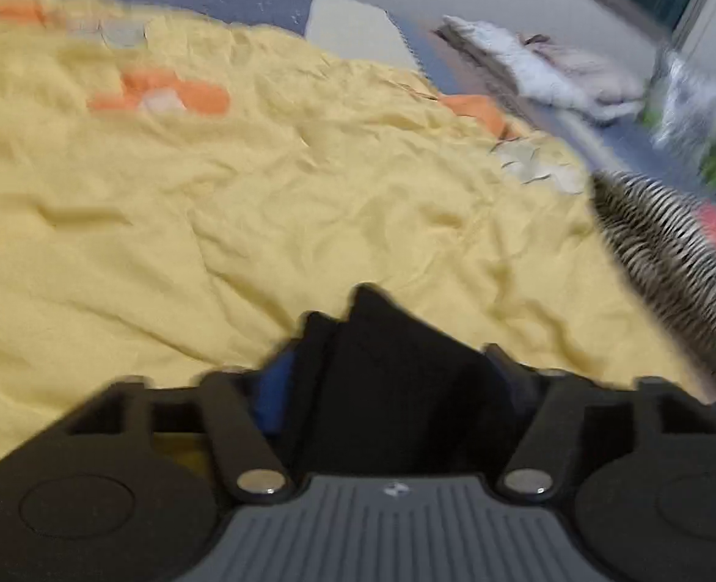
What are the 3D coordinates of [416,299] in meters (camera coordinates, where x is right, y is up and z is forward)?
(0.024, -0.004, 0.189)

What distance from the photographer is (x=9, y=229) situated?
5.05 inches

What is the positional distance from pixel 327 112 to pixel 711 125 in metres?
2.273

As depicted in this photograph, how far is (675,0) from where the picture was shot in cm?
149.9

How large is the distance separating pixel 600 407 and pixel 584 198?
1.048 feet

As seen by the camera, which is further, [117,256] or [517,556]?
[117,256]

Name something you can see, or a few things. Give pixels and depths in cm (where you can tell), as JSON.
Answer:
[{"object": "black pants", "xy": [396, 372]}, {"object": "zebra-striped cloth", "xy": [707, 281], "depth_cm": 32.5}]

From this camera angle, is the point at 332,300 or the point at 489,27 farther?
the point at 489,27

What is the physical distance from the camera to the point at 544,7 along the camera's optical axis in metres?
1.570

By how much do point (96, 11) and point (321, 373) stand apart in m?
0.444

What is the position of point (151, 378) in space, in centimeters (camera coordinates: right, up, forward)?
(-5.8, -2.6, 11.7)

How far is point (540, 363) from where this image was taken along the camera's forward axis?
187mm

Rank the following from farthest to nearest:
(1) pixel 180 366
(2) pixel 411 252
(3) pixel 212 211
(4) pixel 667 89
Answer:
(4) pixel 667 89 → (2) pixel 411 252 → (3) pixel 212 211 → (1) pixel 180 366

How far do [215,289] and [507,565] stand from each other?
0.423 feet

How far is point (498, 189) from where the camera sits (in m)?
0.300

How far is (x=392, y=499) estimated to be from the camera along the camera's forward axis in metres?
0.062

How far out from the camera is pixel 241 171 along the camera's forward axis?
21.0 centimetres

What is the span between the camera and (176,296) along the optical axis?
143 mm
